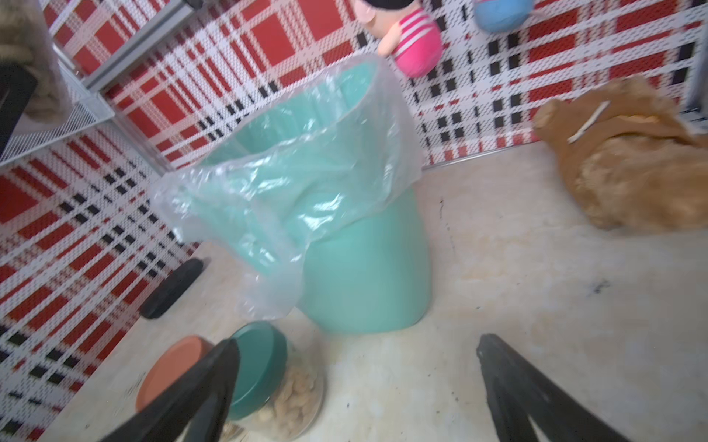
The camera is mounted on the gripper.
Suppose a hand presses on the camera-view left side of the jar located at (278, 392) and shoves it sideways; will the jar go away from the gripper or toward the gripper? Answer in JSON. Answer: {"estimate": "toward the gripper"}
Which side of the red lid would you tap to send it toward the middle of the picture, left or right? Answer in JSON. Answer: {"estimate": "left"}
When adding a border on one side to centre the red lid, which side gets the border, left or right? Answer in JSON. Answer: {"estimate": "left"}
